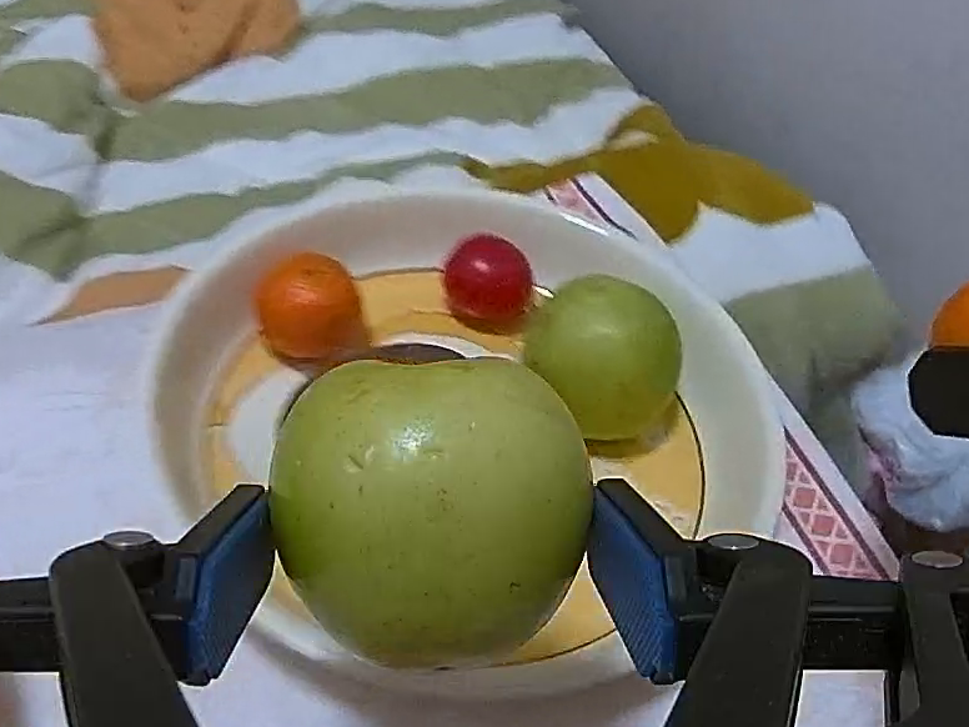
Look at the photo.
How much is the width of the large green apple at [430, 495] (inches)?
About 1.9 inches, judging by the image.
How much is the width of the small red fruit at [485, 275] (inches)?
About 1.3 inches, judging by the image.
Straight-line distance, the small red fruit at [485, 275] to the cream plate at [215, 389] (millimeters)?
Approximately 103 millimeters.
